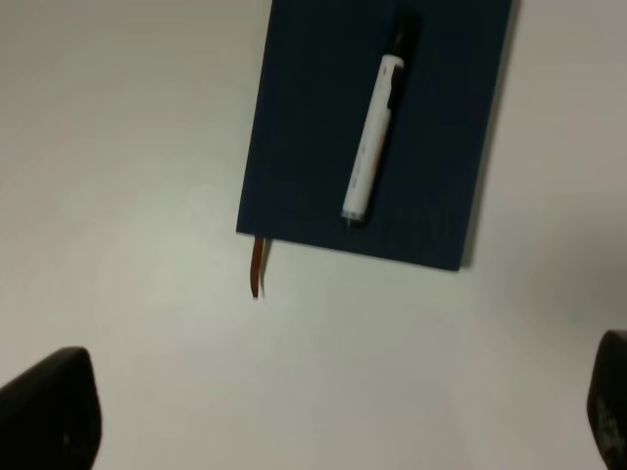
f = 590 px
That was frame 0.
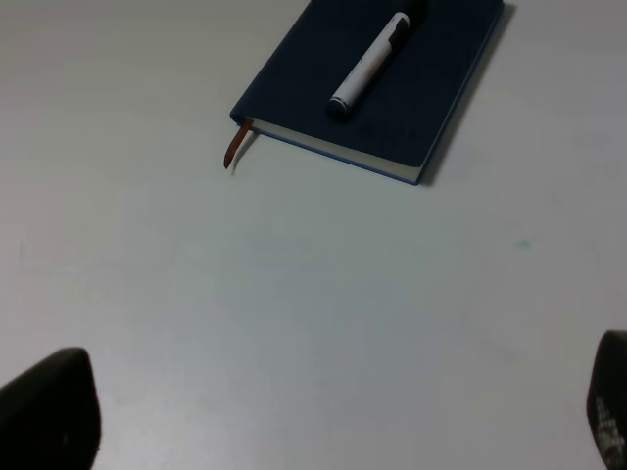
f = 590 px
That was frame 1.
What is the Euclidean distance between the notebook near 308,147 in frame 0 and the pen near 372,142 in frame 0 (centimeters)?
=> That's roughly 4.6 cm.
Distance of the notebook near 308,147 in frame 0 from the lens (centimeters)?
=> I'd estimate 39.1 cm.
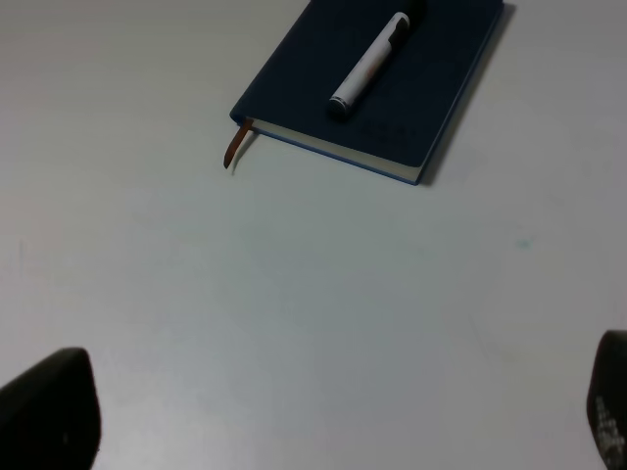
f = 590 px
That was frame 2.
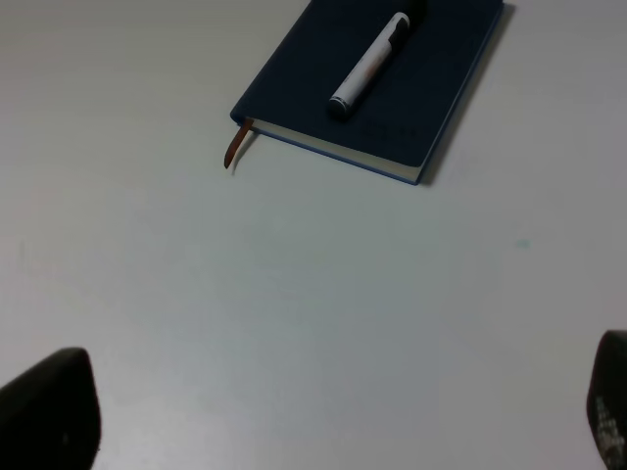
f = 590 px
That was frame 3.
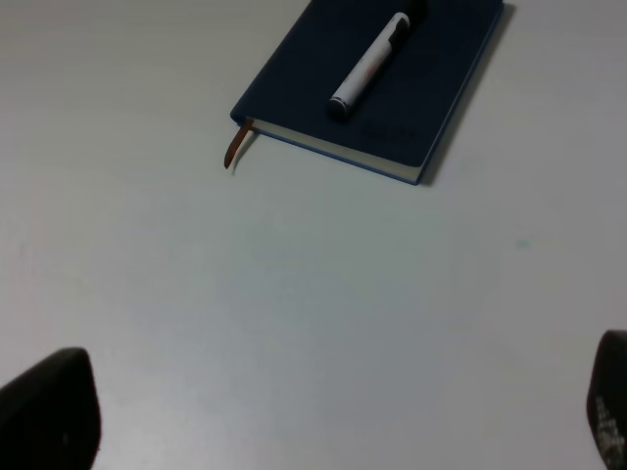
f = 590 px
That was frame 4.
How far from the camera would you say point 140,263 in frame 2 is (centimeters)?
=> 39.6 cm or so.
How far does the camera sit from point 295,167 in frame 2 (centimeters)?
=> The depth is 43.0 cm.
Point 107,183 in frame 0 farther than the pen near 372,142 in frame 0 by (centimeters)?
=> Close to 5.9 cm.
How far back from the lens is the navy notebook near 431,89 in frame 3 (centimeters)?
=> 44.0 cm, roughly.
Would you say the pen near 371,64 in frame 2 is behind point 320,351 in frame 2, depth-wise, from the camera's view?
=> Yes
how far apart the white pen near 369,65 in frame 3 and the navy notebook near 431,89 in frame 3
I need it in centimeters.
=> It's about 4.9 cm.
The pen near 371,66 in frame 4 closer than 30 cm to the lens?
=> No
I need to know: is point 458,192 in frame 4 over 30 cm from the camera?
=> Yes
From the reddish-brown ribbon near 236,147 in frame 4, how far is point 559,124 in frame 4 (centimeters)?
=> It comes to 23.5 cm.
